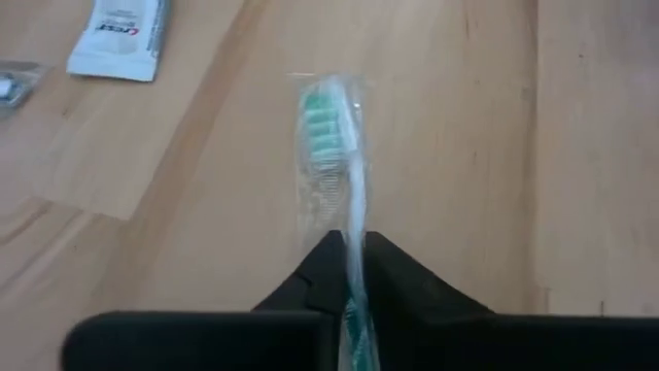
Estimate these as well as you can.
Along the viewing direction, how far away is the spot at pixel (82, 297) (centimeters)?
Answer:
around 10.2 centimeters
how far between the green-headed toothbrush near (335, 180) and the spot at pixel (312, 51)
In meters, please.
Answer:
around 0.058 meters
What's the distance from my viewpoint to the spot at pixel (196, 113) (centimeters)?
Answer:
around 12.6 centimeters
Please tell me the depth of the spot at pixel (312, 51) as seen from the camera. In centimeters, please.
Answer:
around 13.6 centimeters
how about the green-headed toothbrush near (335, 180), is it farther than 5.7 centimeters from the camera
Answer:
yep
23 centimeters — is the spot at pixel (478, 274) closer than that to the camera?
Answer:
yep
